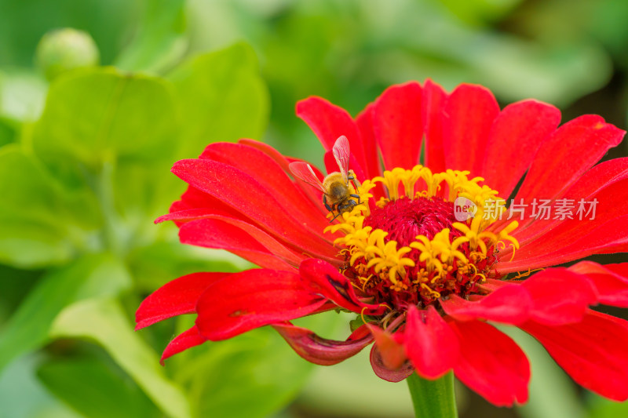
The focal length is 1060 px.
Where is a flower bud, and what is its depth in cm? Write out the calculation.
Location: (65, 52)
Edge pixels: (35, 58), (96, 45)
Apparent size = √((96 − 35)² + (58 − 45)²) = 62 px
Real size ≈ 1.2 cm
Distance from the camera = focal length × real size ÷ apparent size = 1060 × 1.2 ÷ 62 = 20.5 cm
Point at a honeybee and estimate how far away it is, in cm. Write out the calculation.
Location: (333, 181)
Edge pixels: (332, 148), (348, 211)
Apparent size = √((348 − 332)² + (211 − 148)²) = 65 px
Real size ≈ 1.1 cm
Distance from the camera = focal length × real size ÷ apparent size = 1060 × 1.1 ÷ 65 = 17.9 cm
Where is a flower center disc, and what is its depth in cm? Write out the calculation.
Location: (421, 238)
Edge pixels: (341, 253), (516, 222)
Apparent size = √((516 − 341)² + (253 − 222)²) = 178 px
Real size ≈ 2.9 cm
Distance from the camera = focal length × real size ÷ apparent size = 1060 × 2.9 ÷ 178 = 17.3 cm
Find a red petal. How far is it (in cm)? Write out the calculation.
Location: (252, 203)
Edge pixels: (180, 161), (335, 255)
Apparent size = √((335 − 180)² + (255 − 161)²) = 181 px
Real size ≈ 2.8 cm
Distance from the camera = focal length × real size ÷ apparent size = 1060 × 2.8 ÷ 181 = 16.4 cm
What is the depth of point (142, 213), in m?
0.212
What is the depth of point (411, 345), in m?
0.136
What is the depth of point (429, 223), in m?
0.174
